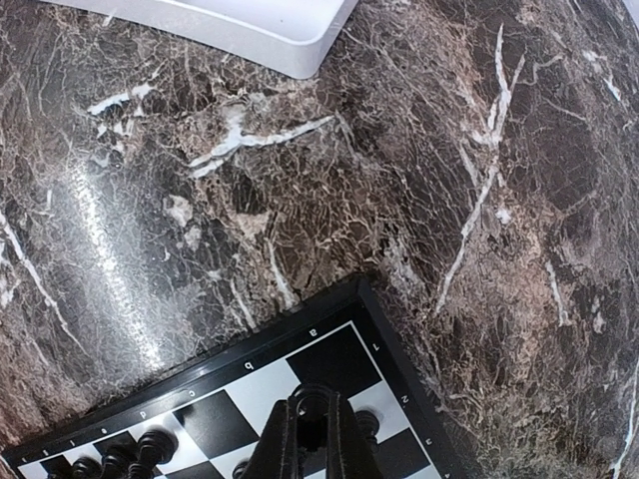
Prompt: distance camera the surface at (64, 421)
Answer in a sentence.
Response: From the viewpoint of this photo, the surface at (64, 421) is 15.6cm away.

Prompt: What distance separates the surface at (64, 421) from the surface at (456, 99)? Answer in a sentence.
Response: The Euclidean distance from the surface at (64, 421) to the surface at (456, 99) measures 29.4cm.

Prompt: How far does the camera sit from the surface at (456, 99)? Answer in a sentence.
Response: The distance between the camera and the surface at (456, 99) comes out to 15.3cm.

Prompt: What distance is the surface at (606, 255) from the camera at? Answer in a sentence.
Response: The estimated depth of the surface at (606, 255) from the camera is 15.9cm.

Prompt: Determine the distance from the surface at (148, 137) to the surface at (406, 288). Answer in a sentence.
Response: The straight-line distance between the surface at (148, 137) and the surface at (406, 288) is 14.5cm.

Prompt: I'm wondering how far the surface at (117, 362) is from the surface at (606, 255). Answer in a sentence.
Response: The real-world distance between the surface at (606, 255) and the surface at (117, 362) is approximately 29.5cm.

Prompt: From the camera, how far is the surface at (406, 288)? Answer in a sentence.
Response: The camera sees the surface at (406, 288) at a depth of 15.7cm.

